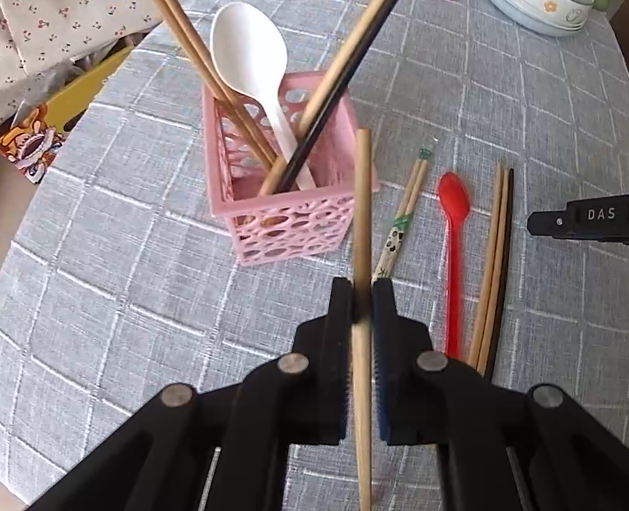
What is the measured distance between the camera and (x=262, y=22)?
0.147 metres

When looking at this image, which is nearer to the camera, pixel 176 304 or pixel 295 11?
pixel 176 304

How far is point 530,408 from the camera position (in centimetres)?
6.2

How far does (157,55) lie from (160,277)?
21.3cm

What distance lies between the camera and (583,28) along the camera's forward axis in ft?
1.264

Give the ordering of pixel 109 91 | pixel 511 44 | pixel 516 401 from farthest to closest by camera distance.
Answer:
pixel 511 44
pixel 109 91
pixel 516 401

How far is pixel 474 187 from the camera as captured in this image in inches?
11.26

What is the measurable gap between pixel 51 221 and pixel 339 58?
0.818 ft

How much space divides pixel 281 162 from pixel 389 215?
99mm

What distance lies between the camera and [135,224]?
25.3 centimetres

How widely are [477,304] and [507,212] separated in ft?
0.272

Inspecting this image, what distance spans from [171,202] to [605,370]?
380 millimetres

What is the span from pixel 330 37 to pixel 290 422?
35.2 cm

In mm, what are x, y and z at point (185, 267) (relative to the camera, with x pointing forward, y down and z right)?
(249, 10, -89)

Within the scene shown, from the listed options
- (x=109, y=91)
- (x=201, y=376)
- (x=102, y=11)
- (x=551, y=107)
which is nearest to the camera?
(x=201, y=376)

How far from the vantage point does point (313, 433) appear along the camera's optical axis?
75mm

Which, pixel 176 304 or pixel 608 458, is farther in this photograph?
pixel 176 304

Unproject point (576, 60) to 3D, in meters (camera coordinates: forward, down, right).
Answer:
(0.358, -0.250, 0.347)

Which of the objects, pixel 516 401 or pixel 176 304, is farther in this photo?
pixel 176 304

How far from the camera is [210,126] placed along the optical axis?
168mm

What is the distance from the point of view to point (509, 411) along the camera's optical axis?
0.218 ft

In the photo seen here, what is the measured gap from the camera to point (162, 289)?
243 mm

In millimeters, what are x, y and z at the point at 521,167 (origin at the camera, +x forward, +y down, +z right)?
(297, -76, 187)
